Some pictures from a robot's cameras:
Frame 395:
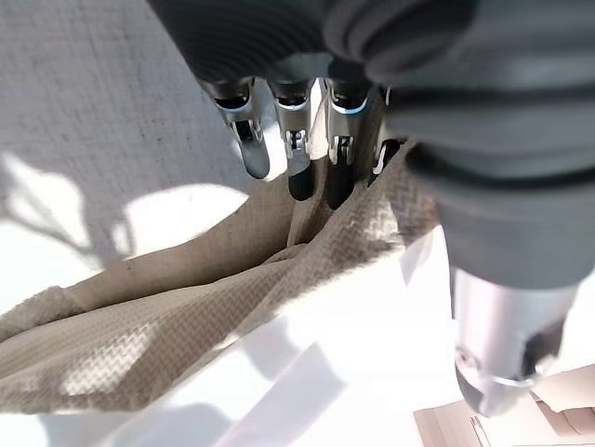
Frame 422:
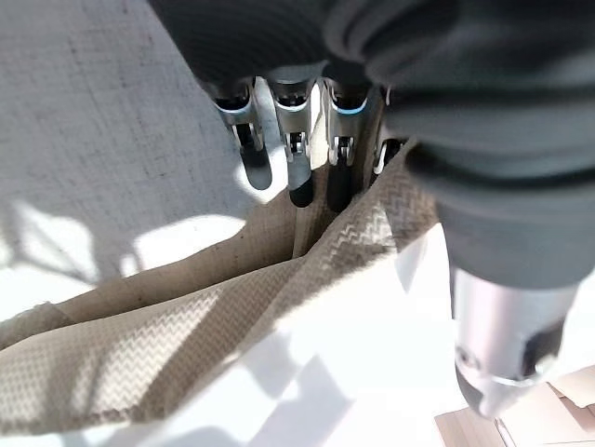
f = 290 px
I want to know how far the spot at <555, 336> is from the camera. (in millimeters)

Approx. 82 millimetres.

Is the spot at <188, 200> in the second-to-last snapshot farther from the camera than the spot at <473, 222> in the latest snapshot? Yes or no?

Yes.

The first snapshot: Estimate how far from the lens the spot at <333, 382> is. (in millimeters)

Approx. 170 millimetres.

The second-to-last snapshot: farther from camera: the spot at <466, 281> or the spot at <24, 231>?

The spot at <24, 231>.

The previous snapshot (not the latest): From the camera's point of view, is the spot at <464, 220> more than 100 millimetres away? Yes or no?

No.

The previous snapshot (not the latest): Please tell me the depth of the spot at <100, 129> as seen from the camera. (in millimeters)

Approx. 159 millimetres.

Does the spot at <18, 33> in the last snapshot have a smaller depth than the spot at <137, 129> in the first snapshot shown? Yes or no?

Yes.

